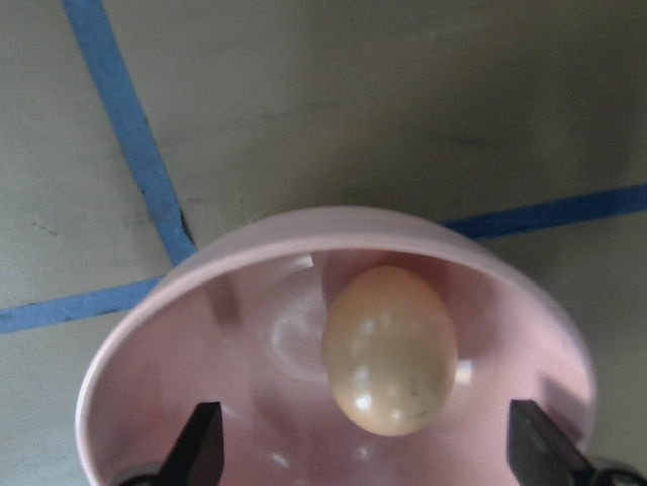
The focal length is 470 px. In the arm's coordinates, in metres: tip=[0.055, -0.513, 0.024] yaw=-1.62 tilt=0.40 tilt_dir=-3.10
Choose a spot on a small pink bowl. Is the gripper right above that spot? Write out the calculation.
Small pink bowl: at (227, 331)
Going straight down, the gripper lands at: (362, 412)
Offset right in the image ≈ -0.043 m
Offset up in the image ≈ 0.029 m
Image right, in the arm's axes = (cos(yaw), sin(yaw)) = (cos(-1.62), sin(-1.62)) = (-0.049, -0.999)
Image up, in the arm's axes = (-sin(yaw), cos(yaw)) = (0.999, -0.049)
Move = offset right * image right + offset up * image up = -0.043 * (-0.049, -0.999) + 0.029 * (0.999, -0.049) = (0.031, 0.042) m
Goal = tip + move = (0.055, -0.513) + (0.031, 0.042) = (0.086, -0.471) m
Length of the move = sqrt(0.031^2 + 0.042^2) = 0.052 m
Lined up (within 0.02 m)? 0.052 >= 0.02, so no
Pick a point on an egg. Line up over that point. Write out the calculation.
Egg: at (389, 336)
Going straight down, the gripper lands at: (362, 412)
Offset right in the image ≈ 0.007 m
Offset up in the image ≈ 0.038 m
Image right, in the arm's axes = (cos(yaw), sin(yaw)) = (cos(-1.62), sin(-1.62)) = (-0.049, -0.999)
Image up, in the arm's axes = (-sin(yaw), cos(yaw)) = (0.999, -0.049)
Move = offset right * image right + offset up * image up = 0.007 * (-0.049, -0.999) + 0.038 * (0.999, -0.049) = (0.038, -0.009) m
Goal = tip + move = (0.055, -0.513) + (0.038, -0.009) = (0.093, -0.522) m
Length of the move = sqrt(0.038^2 + (-0.009)^2) = 0.039 m
Lined up already (within 0.02 m)? 0.039 >= 0.02, so no
